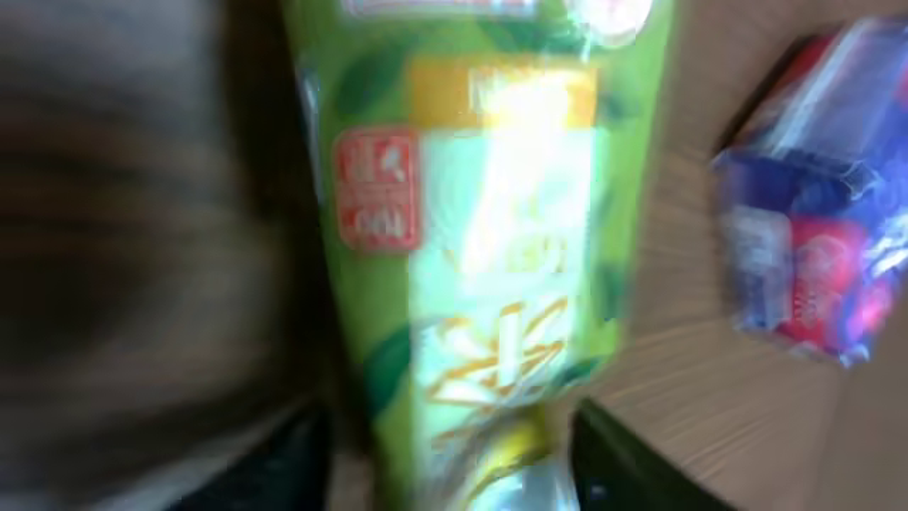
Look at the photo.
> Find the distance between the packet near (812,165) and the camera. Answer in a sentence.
It's about 18.1 centimeters away.
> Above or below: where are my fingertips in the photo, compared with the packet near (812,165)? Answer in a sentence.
In the photo, the fingertips are below the packet near (812,165).
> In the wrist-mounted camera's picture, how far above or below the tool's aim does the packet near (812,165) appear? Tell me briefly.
Should be 2.8 centimeters up.
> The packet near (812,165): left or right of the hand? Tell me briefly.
My answer: right.
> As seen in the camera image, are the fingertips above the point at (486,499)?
Yes.
